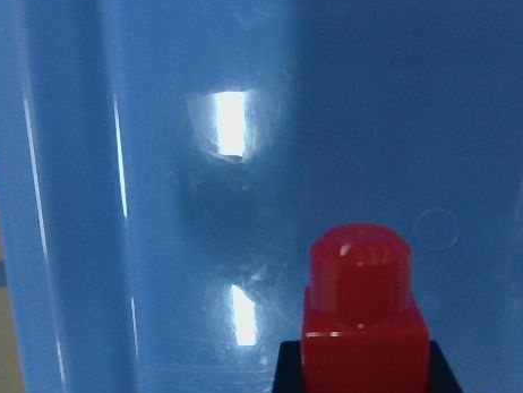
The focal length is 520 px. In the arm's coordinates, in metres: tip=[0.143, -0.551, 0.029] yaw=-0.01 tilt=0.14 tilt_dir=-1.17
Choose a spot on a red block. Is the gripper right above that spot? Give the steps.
Red block: at (360, 345)
Where the gripper would land: (358, 372)
Error right in the picture ≈ -0.003 m
Error up in the picture ≈ 0.028 m
Picture right, in the arm's axes = (cos(yaw), sin(yaw)) = (cos(-0.01), sin(-0.01)) = (1.000, -0.010)
Picture up, in the arm's axes = (-sin(yaw), cos(yaw)) = (0.010, 1.000)
Move = error right × picture right + error up × picture up = -0.003 × (1.000, -0.010) + 0.028 × (0.010, 1.000) = (-0.003, 0.028) m
Target = tip + move = (0.143, -0.551) + (-0.003, 0.028) = (0.140, -0.523) m
Length of the move = √((-0.003)² + 0.028²) = 0.028 m
Lined up (within 0.02 m)? 0.028 ≥ 0.02, so no
